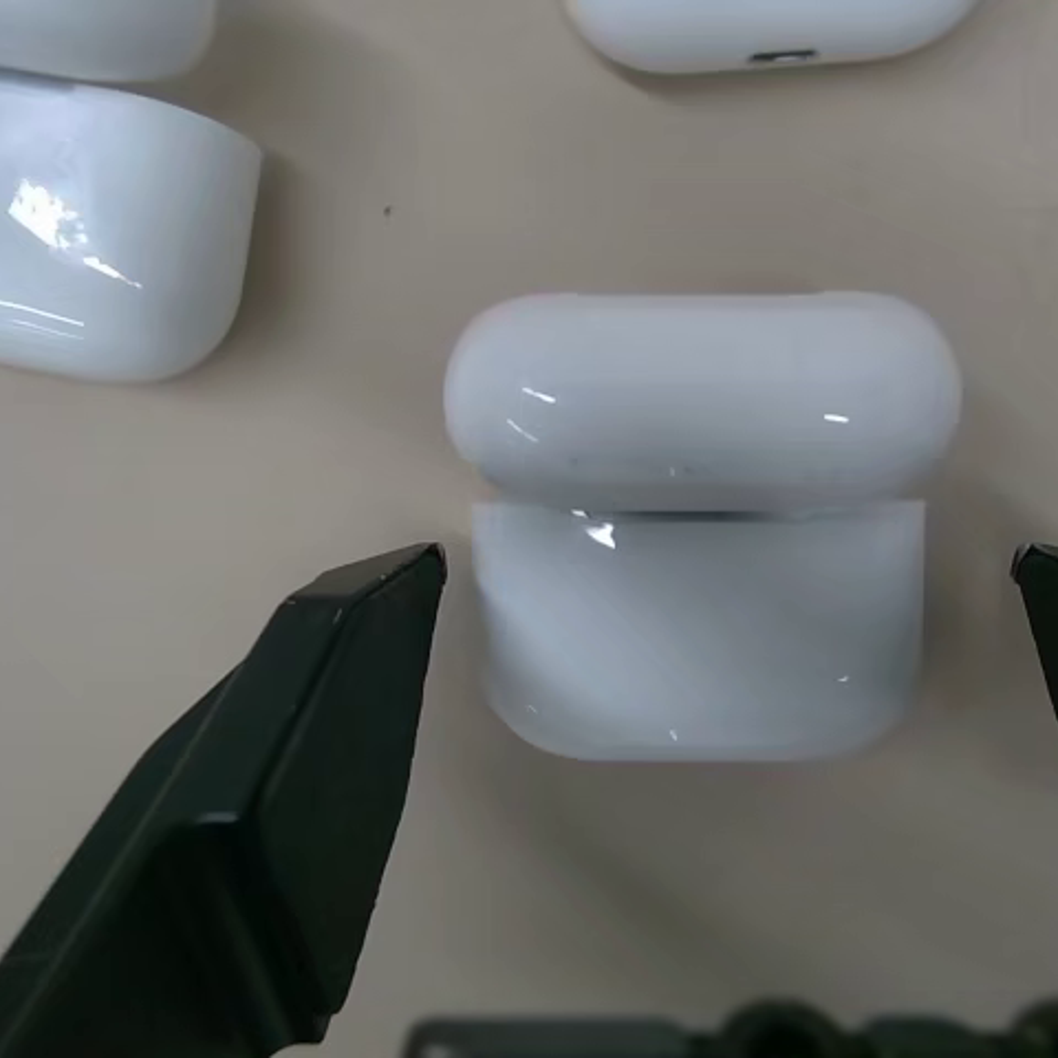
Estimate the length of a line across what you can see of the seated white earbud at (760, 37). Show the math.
Actual size ≈ 3.9 cm
Edge pixels: (585, 37), (942, 37)
Size in pixels = 942 - 585 = 357 px
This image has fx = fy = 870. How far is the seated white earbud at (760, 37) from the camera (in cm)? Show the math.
Distance from the camera = focal length · actual size / size in pixels = 870 · 3.9 / 357 = 9.5 cm
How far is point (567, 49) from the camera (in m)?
0.102
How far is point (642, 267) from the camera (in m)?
0.104
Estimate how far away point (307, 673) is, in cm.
6.7
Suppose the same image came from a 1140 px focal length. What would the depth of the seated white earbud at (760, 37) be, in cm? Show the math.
Distance from the camera = focal length · actual size / size in pixels = 1140 · 3.9 / 357 = 12.5 cm
